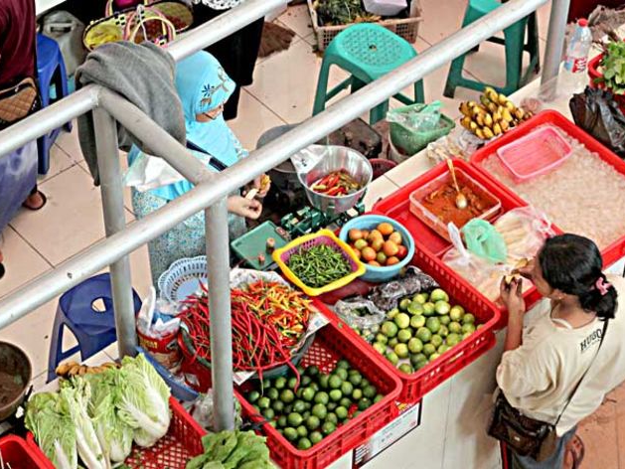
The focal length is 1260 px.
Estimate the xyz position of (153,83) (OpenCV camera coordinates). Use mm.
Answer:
(-462, -438, 3679)

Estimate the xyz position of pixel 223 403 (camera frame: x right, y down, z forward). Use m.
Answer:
(-0.29, 0.56, 4.15)

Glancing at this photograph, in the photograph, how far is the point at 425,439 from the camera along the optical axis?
485 cm

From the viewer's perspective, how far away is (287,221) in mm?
5064

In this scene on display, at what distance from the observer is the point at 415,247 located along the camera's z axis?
5.01 meters

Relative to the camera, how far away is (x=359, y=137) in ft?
19.8

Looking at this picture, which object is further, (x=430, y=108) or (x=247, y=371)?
(x=430, y=108)

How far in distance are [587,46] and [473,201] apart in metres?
1.09

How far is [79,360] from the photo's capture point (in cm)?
550

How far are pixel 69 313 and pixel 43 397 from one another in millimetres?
1074

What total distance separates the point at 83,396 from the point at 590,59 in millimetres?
3082

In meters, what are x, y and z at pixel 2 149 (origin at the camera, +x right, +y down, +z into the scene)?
(-0.84, -0.23, 3.43)

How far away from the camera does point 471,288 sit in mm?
4816

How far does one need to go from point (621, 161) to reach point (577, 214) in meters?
0.35

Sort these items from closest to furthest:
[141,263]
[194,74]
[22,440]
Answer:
[22,440] < [194,74] < [141,263]

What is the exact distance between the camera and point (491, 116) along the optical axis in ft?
18.5

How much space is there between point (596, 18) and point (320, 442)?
12.0 feet

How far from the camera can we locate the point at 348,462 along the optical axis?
14.8 feet

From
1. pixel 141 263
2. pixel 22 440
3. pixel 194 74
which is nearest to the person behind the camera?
pixel 22 440

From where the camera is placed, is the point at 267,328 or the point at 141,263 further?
the point at 141,263

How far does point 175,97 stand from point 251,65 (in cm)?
375

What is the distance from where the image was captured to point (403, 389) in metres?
4.52

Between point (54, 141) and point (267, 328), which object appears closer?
point (267, 328)
